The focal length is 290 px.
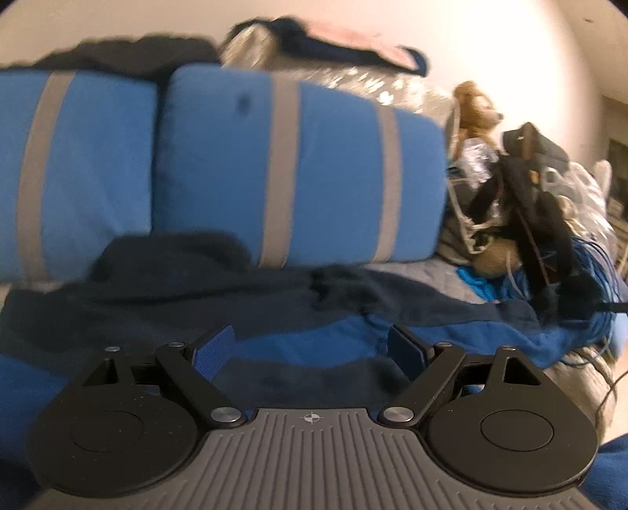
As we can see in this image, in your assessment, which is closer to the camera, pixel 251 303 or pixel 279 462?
pixel 279 462

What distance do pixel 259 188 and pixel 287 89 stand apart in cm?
17.2

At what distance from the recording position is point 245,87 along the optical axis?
36.9cm

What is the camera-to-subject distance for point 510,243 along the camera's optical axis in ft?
1.77

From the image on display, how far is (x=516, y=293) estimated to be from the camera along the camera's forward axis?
0.49 m

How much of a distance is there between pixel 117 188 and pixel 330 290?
0.32 meters

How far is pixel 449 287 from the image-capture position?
1.735 ft

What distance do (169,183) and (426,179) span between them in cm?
46.9

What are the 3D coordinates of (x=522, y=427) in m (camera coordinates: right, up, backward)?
(0.048, -0.039, -0.045)

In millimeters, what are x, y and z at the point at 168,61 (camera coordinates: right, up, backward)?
(-220, 304, -325)

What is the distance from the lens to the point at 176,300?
0.978 feet

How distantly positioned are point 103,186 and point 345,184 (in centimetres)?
36.2

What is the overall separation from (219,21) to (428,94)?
0.56 m

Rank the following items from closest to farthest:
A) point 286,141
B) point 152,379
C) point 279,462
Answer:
point 279,462 → point 152,379 → point 286,141

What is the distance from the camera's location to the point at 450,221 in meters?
0.60

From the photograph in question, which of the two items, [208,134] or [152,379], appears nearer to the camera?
[152,379]

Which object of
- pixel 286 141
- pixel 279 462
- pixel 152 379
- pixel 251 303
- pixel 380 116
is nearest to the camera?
pixel 279 462

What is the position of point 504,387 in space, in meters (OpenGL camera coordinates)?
(0.053, -0.035, -0.061)

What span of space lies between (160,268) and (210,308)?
80mm

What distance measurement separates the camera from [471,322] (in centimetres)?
38.4

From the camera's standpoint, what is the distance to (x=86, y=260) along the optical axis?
0.982 feet

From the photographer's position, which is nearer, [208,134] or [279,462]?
[279,462]

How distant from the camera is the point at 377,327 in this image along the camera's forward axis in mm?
354
